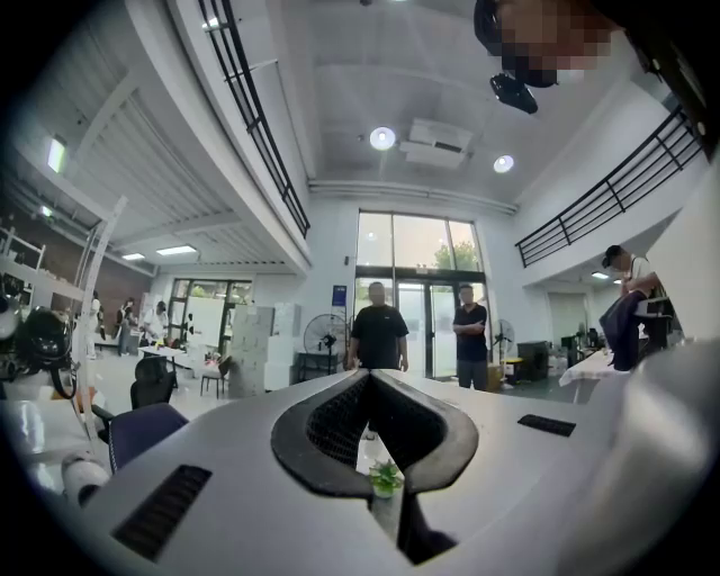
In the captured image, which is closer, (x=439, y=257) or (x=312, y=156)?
(x=312, y=156)

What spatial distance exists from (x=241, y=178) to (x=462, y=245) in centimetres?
527.2

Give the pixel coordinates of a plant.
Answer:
(387, 476)

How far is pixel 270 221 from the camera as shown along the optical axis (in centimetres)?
196.9

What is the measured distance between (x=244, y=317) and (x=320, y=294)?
1.663 metres

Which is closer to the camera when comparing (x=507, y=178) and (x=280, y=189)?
(x=280, y=189)

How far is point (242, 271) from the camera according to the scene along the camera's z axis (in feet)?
11.963

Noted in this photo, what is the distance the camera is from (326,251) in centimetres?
394.7

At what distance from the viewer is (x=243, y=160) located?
1185 mm

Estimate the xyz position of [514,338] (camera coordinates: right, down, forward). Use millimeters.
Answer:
(3519, 1270, 3156)

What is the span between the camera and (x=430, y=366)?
140.41 inches

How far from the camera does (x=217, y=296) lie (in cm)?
367.2

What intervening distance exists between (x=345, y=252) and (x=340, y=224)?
84.3 cm

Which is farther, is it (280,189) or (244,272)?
(244,272)

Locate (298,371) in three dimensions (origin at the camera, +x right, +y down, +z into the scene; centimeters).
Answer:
(-132.8, 170.7, 295.9)

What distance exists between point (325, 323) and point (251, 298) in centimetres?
196.0

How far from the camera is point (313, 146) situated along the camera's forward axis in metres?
3.375

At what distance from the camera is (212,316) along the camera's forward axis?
3.501 meters
